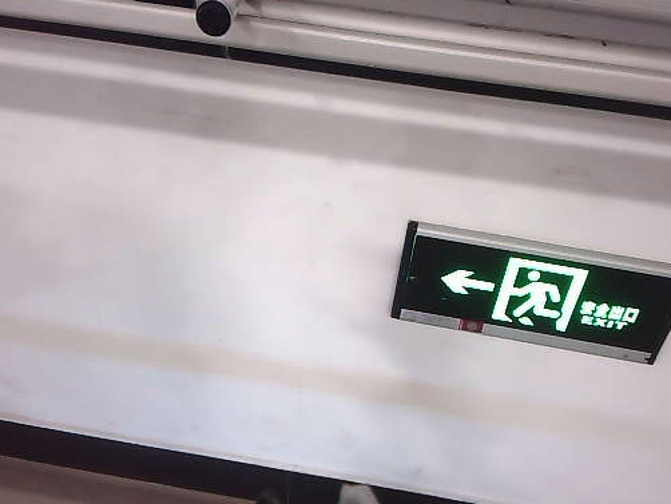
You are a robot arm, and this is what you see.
Prompt: For this image, determine the depth of the surface at column 233, row 349.
a. 0.885 meters b. 0.482 meters
Response: a

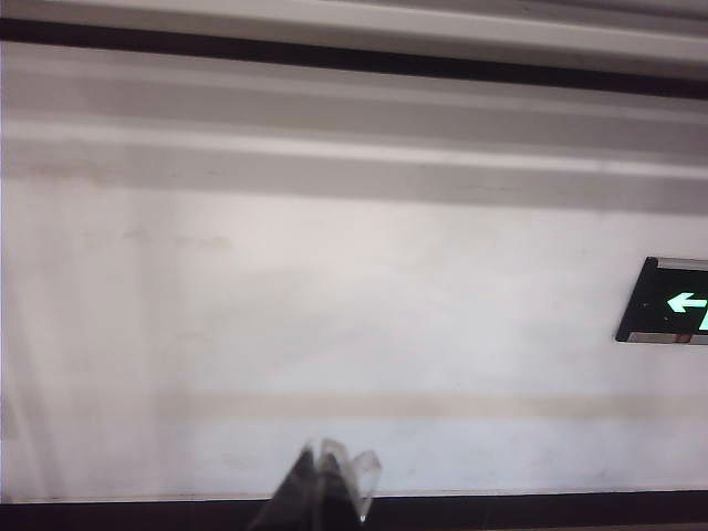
Prompt: For this image, determine the depth of the surface at column 243, row 465.
a. 0.717 meters b. 0.508 meters
Response: a

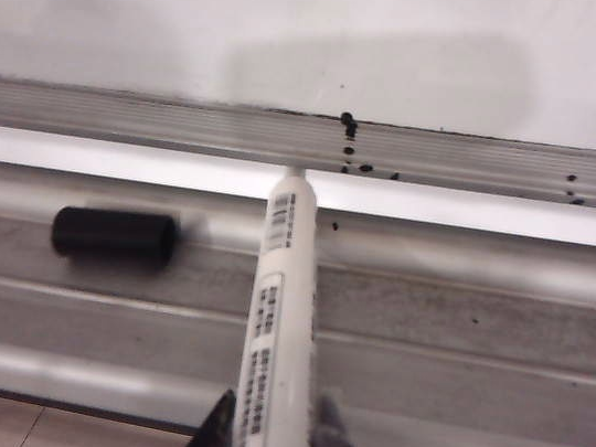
Prompt: For this image, determine the depth of the surface at column 427, row 305.
a. 0.197 meters b. 0.140 meters c. 0.278 meters d. 0.099 meters
Response: b

